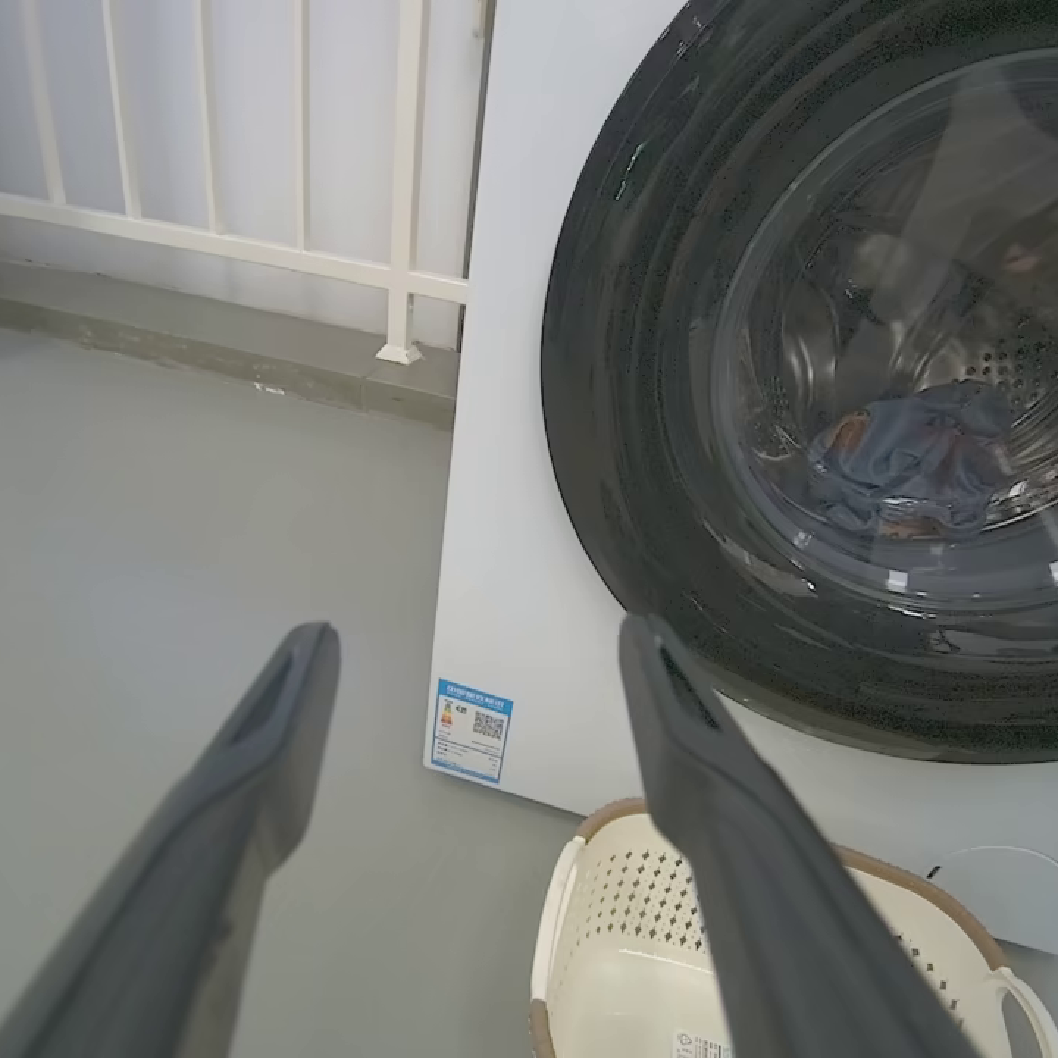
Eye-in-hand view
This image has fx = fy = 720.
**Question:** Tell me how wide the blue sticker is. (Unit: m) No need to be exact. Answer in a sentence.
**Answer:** The true width of the blue sticker is 0.06 m.

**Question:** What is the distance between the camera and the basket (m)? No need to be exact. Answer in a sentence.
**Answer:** The basket lies at roughly 0.50 m from the camera.

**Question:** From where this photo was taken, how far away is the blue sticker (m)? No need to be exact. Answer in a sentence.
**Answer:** The blue sticker sits 0.58 m from the camera.

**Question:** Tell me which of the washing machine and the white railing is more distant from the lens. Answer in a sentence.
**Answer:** Between the washing machine and the white railing, the object deeper in the scene is the white railing.

